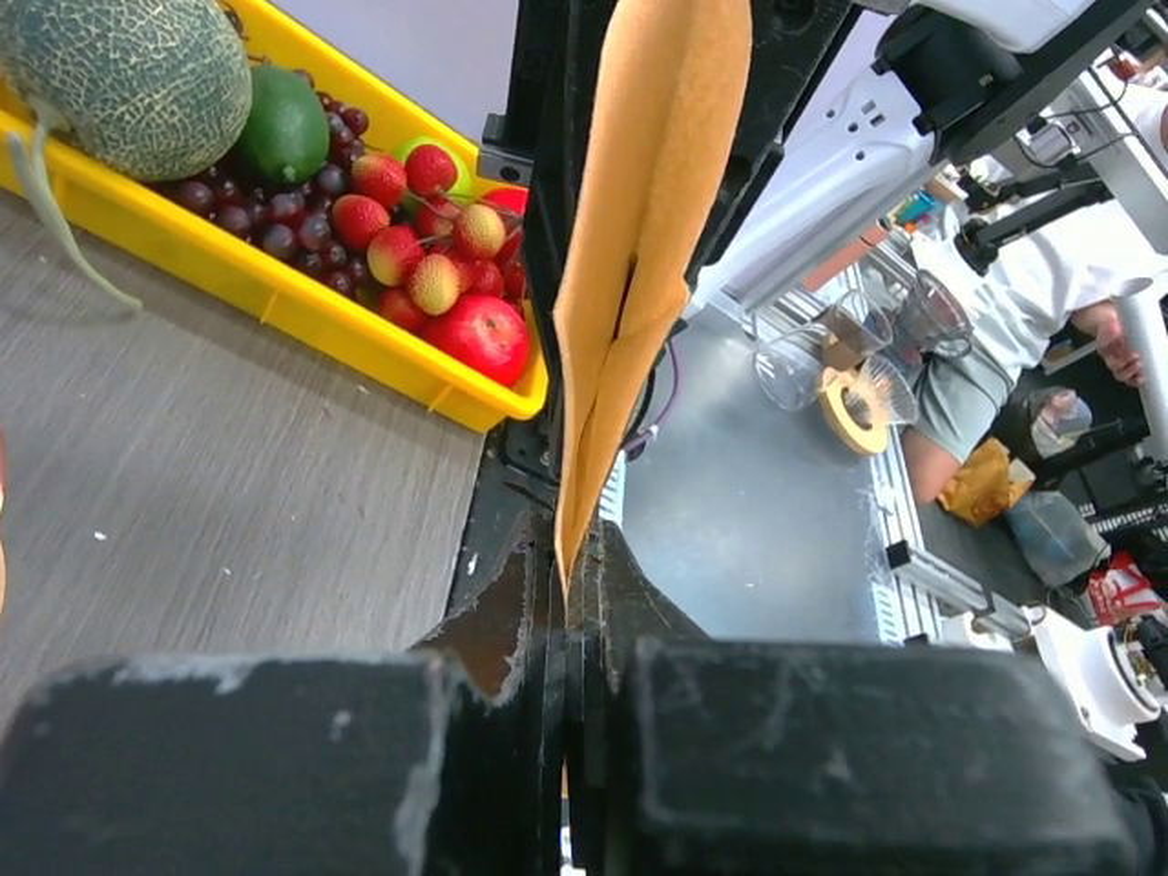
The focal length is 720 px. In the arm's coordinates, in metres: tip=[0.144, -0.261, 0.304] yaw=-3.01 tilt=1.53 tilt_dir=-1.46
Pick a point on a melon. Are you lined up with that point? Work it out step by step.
Melon: at (139, 81)
Spot straight below the gripper: (238, 780)
Gap right in the image ≈ -0.155 m
Gap up in the image ≈ 0.281 m
Image right, in the arm's axes = (cos(yaw), sin(yaw)) = (cos(-3.01), sin(-3.01)) = (-0.991, -0.131)
Image up, in the arm's axes = (-sin(yaw), cos(yaw)) = (0.131, -0.991)
Move = gap right * image right + gap up * image up = -0.155 * (-0.991, -0.131) + 0.281 * (0.131, -0.991) = (0.190, -0.258) m
Target = tip + move = (0.144, -0.261) + (0.190, -0.258) = (0.334, -0.519) m
Distance to move = sqrt(0.190^2 + (-0.258)^2) = 0.320 m
Lined up (within 0.02 m)? 0.320 >= 0.02, so no
